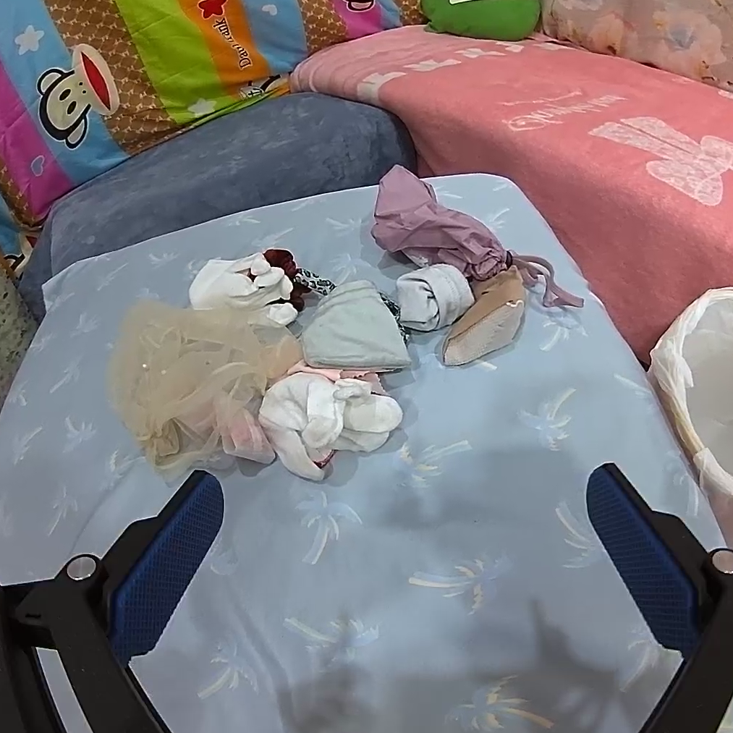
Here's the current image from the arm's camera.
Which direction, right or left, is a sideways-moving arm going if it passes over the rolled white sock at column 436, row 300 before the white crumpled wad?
Left.

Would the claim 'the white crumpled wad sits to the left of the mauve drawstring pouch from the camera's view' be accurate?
Yes.

